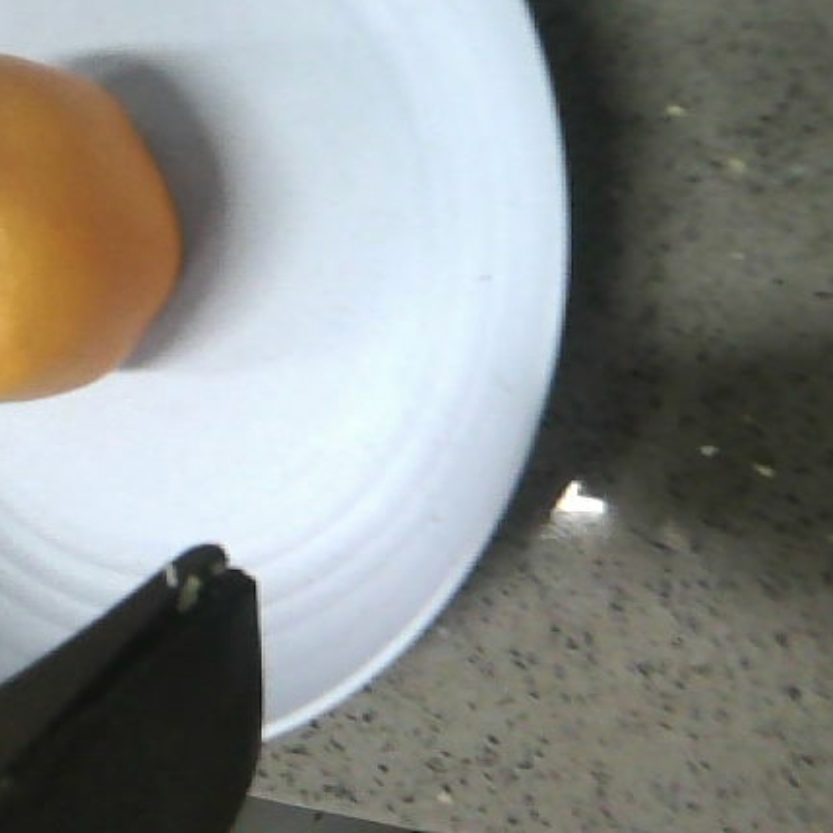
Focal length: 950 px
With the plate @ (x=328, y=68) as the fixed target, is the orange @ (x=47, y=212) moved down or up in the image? up
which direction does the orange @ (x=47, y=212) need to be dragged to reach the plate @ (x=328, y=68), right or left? right
